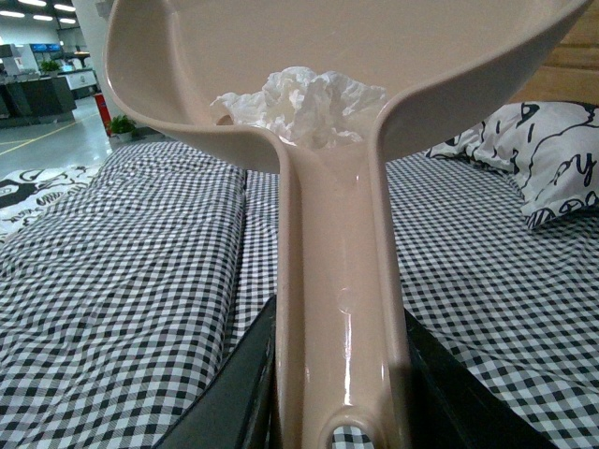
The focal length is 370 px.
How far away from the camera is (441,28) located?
170 millimetres

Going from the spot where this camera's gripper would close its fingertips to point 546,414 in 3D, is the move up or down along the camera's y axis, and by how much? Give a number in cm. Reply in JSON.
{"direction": "down", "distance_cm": 18.6}

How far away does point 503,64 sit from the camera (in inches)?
3.84

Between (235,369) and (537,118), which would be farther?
(537,118)

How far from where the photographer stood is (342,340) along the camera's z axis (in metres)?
0.083

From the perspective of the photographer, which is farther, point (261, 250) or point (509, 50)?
point (261, 250)

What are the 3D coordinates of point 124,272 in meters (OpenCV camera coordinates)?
(-0.298, 0.073, 0.634)

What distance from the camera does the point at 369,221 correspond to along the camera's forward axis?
3.68 inches

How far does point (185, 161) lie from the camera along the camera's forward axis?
123.4 centimetres

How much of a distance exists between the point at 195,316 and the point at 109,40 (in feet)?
1.353

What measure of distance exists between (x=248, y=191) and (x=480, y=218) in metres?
0.646

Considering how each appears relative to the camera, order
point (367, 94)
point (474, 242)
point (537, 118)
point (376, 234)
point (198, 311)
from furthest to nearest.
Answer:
1. point (537, 118)
2. point (474, 242)
3. point (198, 311)
4. point (367, 94)
5. point (376, 234)

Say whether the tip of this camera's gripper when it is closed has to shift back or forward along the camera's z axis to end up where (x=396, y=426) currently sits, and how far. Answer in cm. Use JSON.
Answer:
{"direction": "back", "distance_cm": 3.0}

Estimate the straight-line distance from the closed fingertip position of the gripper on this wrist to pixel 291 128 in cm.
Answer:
8.3

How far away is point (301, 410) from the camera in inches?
3.01

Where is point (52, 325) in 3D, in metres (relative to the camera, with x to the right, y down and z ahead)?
(-0.346, 0.135, 0.520)

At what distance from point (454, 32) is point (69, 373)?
20.89 inches

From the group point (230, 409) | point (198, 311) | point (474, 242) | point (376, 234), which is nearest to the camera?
point (230, 409)

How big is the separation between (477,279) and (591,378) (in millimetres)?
223

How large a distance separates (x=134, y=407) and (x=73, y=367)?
133 mm

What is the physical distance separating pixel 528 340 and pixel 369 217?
21.33 inches

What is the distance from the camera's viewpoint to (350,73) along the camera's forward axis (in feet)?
0.581

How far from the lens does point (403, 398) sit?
0.073 m

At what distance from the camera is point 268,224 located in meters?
0.937

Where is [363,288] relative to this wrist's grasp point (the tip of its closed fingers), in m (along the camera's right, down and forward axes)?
(0.006, -0.008, -0.014)

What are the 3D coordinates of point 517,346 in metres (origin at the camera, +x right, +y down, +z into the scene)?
(0.300, 0.161, 0.510)

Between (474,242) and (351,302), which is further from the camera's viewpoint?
(474,242)
